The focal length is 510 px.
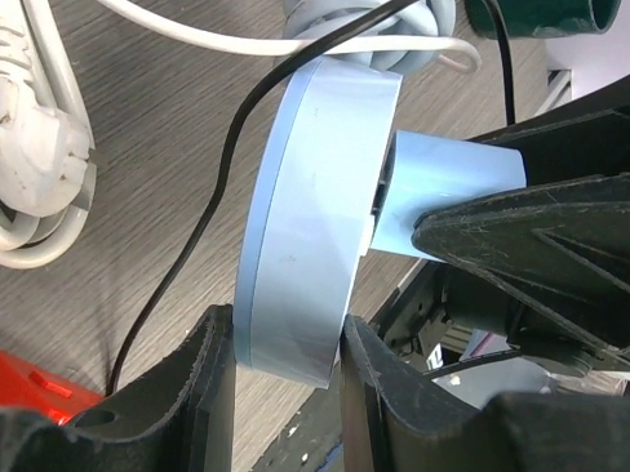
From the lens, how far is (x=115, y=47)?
19.5 cm

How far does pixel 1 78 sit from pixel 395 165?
116 mm

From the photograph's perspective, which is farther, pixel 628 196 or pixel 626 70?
pixel 626 70

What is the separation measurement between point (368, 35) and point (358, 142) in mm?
45

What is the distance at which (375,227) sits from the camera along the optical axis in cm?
17.2

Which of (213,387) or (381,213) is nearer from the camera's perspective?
(213,387)

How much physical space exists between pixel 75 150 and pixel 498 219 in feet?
0.423

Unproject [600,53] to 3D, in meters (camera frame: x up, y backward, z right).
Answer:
(0.193, -0.552, 0.302)

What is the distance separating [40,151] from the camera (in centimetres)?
14.7

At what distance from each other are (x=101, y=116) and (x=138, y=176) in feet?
0.092

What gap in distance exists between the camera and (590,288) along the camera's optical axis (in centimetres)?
16.8

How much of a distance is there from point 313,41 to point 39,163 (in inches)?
3.40

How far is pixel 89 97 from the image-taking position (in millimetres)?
191

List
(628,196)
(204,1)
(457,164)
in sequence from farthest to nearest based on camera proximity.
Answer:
(204,1), (457,164), (628,196)

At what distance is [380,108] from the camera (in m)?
0.122

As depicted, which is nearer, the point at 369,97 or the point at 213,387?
the point at 213,387

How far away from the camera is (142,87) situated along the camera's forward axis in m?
0.206

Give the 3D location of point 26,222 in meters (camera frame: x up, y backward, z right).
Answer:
(0.004, -0.161, -0.094)

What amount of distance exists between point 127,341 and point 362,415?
16.8cm

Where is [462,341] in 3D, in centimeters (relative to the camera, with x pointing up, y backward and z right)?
(-9.8, -47.1, 13.7)

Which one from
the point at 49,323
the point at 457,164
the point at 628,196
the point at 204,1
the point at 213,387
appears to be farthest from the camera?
the point at 204,1

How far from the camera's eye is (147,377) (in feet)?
0.297

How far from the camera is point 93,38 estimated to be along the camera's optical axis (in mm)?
188
